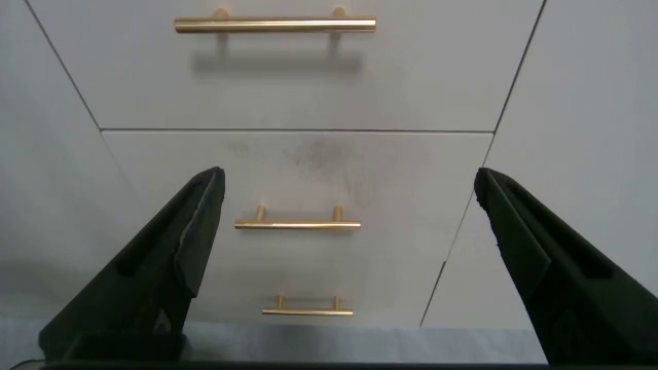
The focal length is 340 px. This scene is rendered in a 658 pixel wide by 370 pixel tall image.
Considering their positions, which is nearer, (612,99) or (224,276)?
(612,99)

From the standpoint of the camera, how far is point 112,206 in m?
0.455

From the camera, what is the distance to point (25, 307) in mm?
761

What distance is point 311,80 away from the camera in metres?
0.326

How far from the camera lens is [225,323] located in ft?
2.513

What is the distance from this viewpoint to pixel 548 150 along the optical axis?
1.309ft

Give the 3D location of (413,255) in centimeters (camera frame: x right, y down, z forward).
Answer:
(14.2, 12.0, 55.2)

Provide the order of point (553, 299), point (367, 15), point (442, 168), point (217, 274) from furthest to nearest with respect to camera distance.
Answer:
1. point (217, 274)
2. point (442, 168)
3. point (367, 15)
4. point (553, 299)

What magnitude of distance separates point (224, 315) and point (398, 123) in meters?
0.593

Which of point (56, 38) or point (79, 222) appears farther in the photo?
point (79, 222)

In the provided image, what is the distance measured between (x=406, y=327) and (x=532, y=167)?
47.8cm

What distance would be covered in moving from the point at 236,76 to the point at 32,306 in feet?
2.704

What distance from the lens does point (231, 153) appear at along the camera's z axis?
388 mm

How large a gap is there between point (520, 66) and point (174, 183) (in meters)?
0.407

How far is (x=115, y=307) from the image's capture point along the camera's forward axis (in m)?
0.067

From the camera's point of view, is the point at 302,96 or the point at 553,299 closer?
the point at 553,299

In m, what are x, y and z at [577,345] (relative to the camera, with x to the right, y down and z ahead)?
(0.055, 0.036, 0.073)

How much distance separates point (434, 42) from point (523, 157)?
20.0cm

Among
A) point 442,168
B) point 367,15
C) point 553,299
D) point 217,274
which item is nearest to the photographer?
point 553,299

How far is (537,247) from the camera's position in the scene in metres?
0.086

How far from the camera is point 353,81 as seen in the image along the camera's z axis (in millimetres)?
327

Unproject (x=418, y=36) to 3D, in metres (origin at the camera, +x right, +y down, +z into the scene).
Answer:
(0.081, -0.130, 0.298)

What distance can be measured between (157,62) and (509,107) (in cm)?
35.5
